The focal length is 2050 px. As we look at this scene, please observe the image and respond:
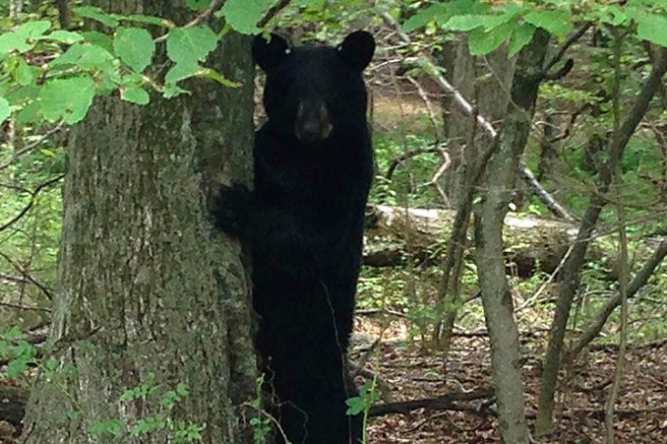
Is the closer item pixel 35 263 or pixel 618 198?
pixel 618 198

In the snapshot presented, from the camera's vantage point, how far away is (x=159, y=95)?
7.59 metres

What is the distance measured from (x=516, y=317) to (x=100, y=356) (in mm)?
6695

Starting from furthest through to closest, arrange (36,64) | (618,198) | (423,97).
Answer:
(423,97) > (618,198) > (36,64)

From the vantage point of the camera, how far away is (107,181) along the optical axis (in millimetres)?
7500

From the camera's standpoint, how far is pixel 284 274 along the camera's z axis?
8944 mm

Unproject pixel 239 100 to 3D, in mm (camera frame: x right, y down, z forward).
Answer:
(-362, -467, 7909)

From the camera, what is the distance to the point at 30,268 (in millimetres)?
12685

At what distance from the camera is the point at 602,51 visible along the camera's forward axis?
1047 cm

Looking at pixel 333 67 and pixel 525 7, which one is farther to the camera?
pixel 333 67

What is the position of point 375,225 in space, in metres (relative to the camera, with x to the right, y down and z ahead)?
(0.33, 0.03, 15.98)

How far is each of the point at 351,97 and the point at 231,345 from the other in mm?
1631

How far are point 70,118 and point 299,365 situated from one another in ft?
15.7

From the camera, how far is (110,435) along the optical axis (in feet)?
24.1

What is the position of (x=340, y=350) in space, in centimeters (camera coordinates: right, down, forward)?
(3, 60, 953)

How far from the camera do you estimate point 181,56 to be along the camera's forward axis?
4889 mm

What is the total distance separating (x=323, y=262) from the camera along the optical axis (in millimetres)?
9077

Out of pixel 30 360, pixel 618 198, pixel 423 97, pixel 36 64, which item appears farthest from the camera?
pixel 423 97

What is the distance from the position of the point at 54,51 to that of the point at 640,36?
3684 mm

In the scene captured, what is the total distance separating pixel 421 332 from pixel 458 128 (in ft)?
14.5

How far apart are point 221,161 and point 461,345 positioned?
758 centimetres

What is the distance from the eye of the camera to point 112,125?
7486 mm

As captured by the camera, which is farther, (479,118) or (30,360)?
(479,118)
